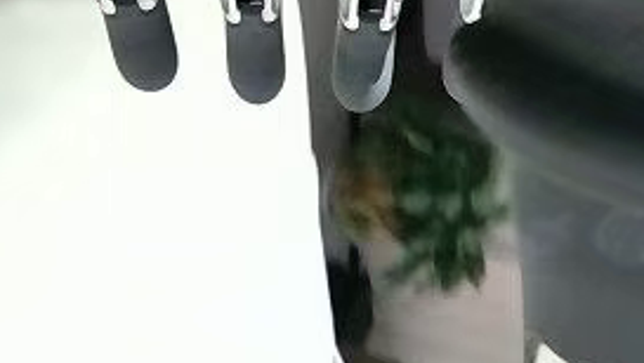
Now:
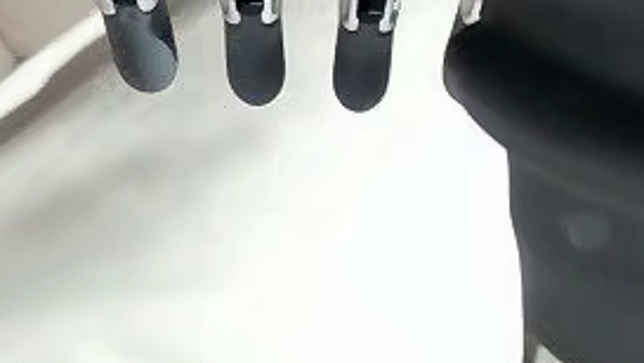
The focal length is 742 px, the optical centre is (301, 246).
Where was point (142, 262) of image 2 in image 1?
out of view
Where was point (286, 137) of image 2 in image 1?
[9, 161]
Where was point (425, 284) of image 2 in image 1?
[150, 307]
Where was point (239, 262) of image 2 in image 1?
out of view
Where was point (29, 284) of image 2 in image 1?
out of view
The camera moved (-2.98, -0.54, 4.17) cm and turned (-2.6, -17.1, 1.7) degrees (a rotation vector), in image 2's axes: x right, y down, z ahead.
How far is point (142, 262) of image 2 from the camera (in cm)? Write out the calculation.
Match in image 1: out of view, so can't triangulate
Estimated depth ≈ 38.3 cm
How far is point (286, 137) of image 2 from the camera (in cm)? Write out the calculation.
Match in image 1: (9, 161)
Lens distortion: small
With the camera's turn undone = (9, 161) rotated by (2.6, 17.1, -1.7) degrees = (241, 138)
Parallax in x = 241 - 286 = -45 px
Pixels from centre = 241 - 301 = -60 px
Depth = (focal length · move right - pixels from centre · move ahead) / parallax = (742 · (-2.98) - (-60) · 4.17) / (-45) = (-2211.16 - (-250.2)) / (-45) = -1960.96 / (-45) = 43.6 cm
